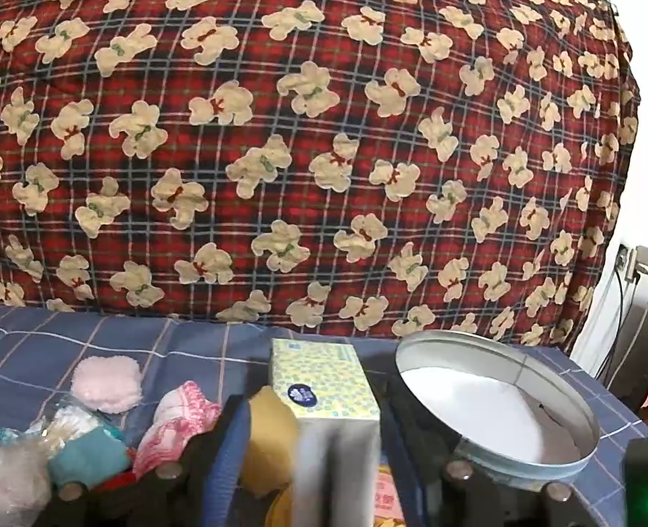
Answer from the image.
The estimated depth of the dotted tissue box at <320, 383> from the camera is 28.8 centimeters.
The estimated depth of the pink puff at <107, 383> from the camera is 25.2 centimeters.
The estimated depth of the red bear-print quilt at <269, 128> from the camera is 39.4 centimeters.
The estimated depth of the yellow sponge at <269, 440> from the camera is 19.9 centimeters.
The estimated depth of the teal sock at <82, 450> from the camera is 17.4 centimeters.
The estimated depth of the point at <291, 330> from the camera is 50.9 centimeters.
